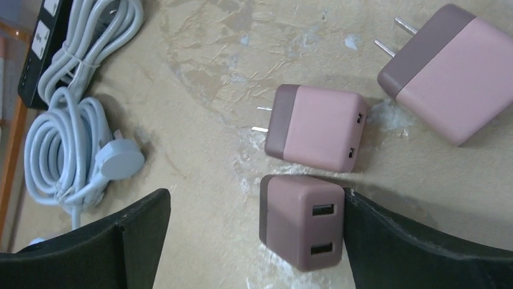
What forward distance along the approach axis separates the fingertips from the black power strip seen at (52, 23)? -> about 22.1 centimetres
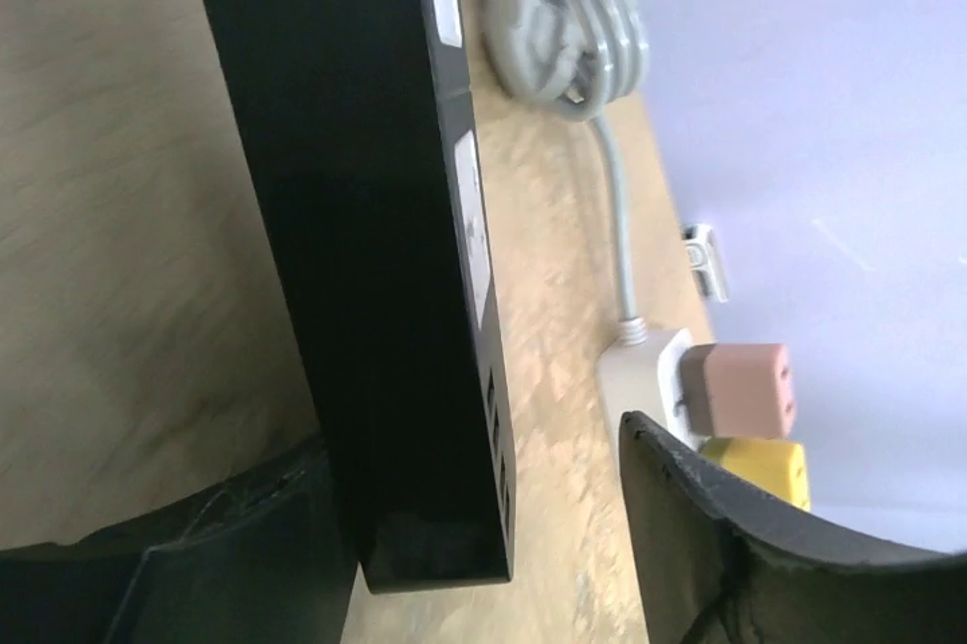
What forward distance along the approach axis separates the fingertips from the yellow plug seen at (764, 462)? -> about 5.3 centimetres
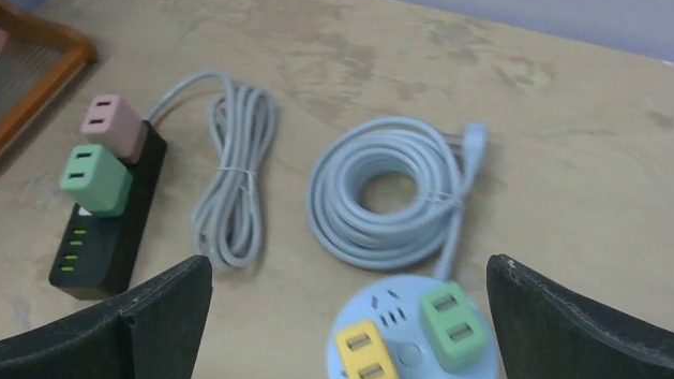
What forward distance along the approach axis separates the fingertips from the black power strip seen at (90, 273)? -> about 10.4 centimetres
